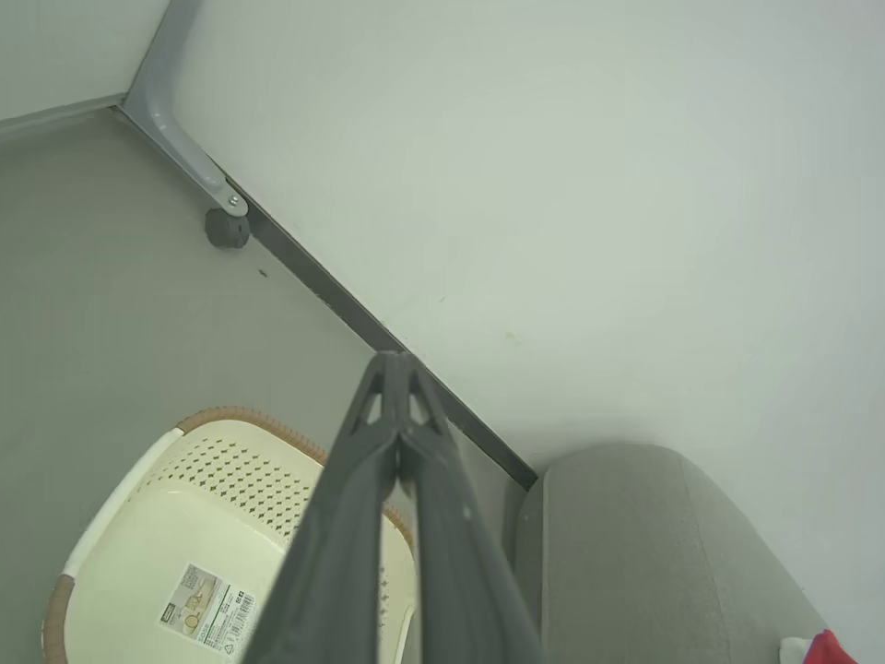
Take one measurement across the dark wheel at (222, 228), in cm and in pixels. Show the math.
Physical size ~ 6.7 cm
Endpoints: (205, 227), (249, 230)
Size in pixels = sqrt((249 - 205)**2 + (230 - 227)**2) = 44 px
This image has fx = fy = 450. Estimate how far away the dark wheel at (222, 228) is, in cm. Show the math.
Distance = focal length * physical size / size in pixels = 450 * 6.7 / 44 = 68.5 cm
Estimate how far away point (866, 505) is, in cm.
72.1
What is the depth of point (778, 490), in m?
0.75
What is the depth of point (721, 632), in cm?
48.3
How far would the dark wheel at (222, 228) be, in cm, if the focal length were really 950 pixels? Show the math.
Distance = focal length * physical size / size in pixels = 950 * 6.7 / 44 = 144.7 cm
